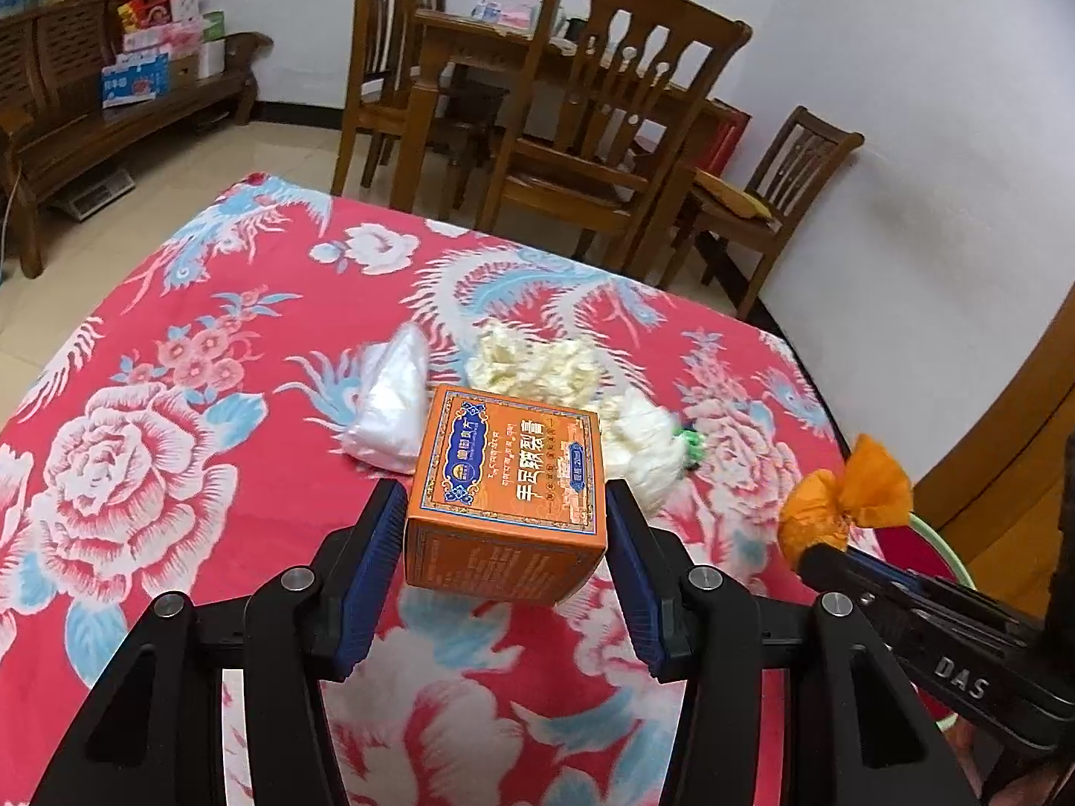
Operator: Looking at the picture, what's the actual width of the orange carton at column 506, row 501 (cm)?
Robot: approximately 4.6 cm
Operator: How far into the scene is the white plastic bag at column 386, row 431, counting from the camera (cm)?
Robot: approximately 18.9 cm
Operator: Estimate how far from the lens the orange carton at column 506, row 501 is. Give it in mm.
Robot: approximately 103 mm
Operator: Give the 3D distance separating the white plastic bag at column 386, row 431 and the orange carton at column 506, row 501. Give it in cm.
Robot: approximately 9.9 cm
